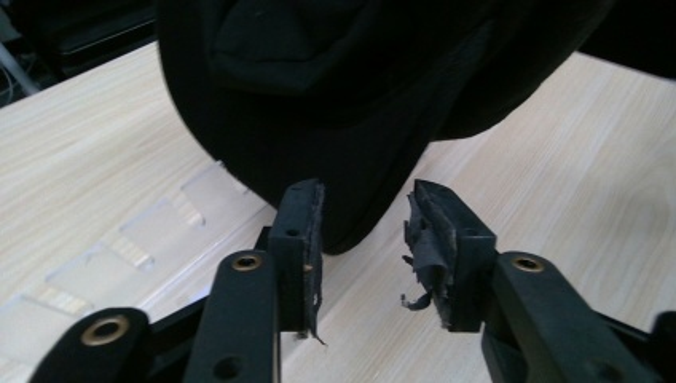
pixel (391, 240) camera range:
0.263 m.
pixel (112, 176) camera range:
0.308 m.
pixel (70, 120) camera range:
0.357 m.
